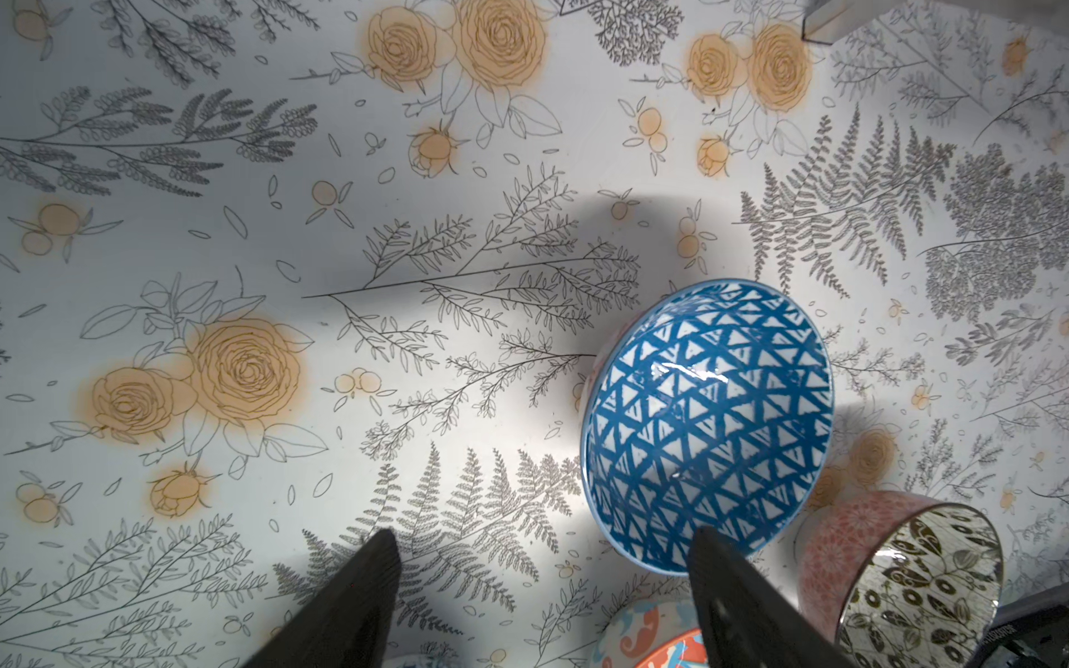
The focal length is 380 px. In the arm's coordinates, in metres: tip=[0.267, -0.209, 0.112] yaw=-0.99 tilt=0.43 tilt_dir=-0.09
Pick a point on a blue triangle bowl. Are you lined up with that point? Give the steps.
Blue triangle bowl: pixel (706, 428)
Spot straight below the gripper: (487, 414)
Offset right in the image ≈ 0.114 m
Offset up in the image ≈ -0.012 m
Image right, in the arm's axes = (cos(yaw), sin(yaw)) = (cos(-0.99), sin(-0.99)) = (0.549, -0.836)
Image up, in the arm's axes = (-sin(yaw), cos(yaw)) = (0.836, 0.549)
Move = offset right · image right + offset up · image up = 0.114 · (0.549, -0.836) + (-0.012) · (0.836, 0.549) = (0.053, -0.102) m
Target = tip + move = (0.267, -0.209) + (0.053, -0.102) = (0.320, -0.311) m
Length of the move = √(0.053² + (-0.102)²) = 0.115 m
Lined up (within 0.02 m)? 0.115 ≥ 0.02, so no
